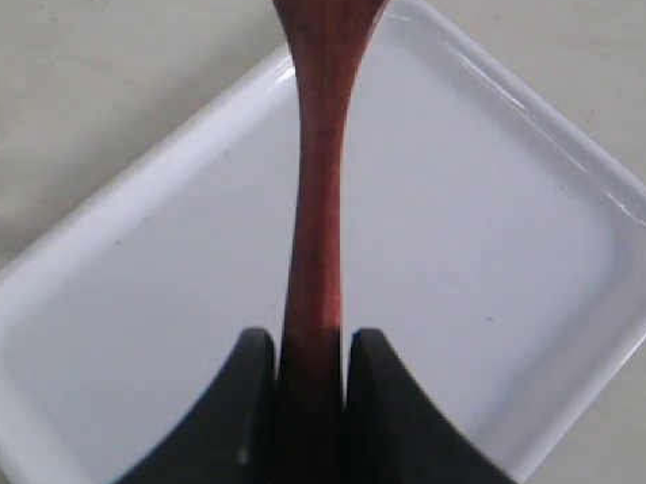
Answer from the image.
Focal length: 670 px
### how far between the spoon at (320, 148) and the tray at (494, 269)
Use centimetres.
Around 18.0 cm.

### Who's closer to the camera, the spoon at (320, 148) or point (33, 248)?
The spoon at (320, 148).

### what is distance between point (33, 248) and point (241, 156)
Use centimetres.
Around 9.3 cm.

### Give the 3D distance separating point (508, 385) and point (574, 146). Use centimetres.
Around 10.9 cm.

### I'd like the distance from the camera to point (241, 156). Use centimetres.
Around 29.4 cm.

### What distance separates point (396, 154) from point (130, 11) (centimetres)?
Around 14.4 cm.

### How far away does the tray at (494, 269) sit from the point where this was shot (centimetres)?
Around 28.4 cm.

